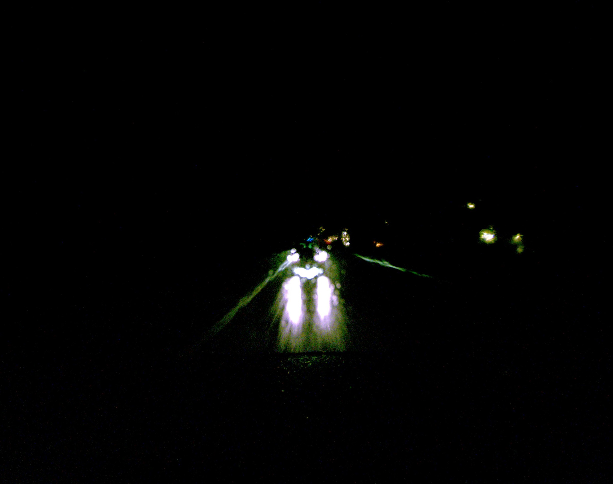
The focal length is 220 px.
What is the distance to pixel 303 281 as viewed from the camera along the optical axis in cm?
1069

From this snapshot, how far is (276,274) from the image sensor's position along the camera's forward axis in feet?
36.1

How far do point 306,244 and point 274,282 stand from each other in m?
3.87

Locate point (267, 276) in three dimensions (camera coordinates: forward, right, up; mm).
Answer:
(9952, -1873, -1477)

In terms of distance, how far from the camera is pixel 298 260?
11.1 metres

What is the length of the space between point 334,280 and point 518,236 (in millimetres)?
91499

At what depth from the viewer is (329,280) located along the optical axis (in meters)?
9.11

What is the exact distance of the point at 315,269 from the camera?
1067 cm

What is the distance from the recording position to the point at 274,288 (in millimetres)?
7870

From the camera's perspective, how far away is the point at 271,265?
43.9 ft

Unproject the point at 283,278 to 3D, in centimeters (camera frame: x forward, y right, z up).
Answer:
(1029, -117, -161)

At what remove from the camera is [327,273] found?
11345 millimetres

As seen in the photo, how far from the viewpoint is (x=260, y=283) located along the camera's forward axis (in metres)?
8.15

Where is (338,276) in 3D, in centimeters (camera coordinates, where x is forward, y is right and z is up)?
(1023, 147, -151)

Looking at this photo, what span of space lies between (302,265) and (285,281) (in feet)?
5.41
